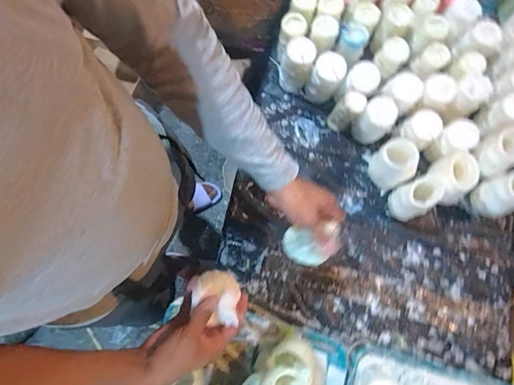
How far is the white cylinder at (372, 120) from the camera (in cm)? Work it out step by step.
Edge pixels: (391, 98), (360, 143)
Physical span: about 11.1 cm
Apparent span = sqrt((391 - 360)^2 + (143 - 98)^2) = 55 px
Focal length: about 330 px
Depth = focal length * physical span / apparent span = 330 * 11.1 / 55 = 66.6 cm
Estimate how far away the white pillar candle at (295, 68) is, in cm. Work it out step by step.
Edge pixels: (306, 37), (285, 91)
Physical span: about 11.9 cm
Apparent span = sqrt((306 - 285)^2 + (91 - 37)^2) = 58 px
Depth = focal length * physical span / apparent span = 330 * 11.9 / 58 = 67.7 cm
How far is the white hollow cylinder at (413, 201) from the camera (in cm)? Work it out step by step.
Edge pixels: (387, 211), (444, 184)
Physical span: about 12.1 cm
Apparent span = sqrt((444 - 387)^2 + (211 - 184)^2) = 63 px
Depth = focal length * physical span / apparent span = 330 * 12.1 / 63 = 63.4 cm
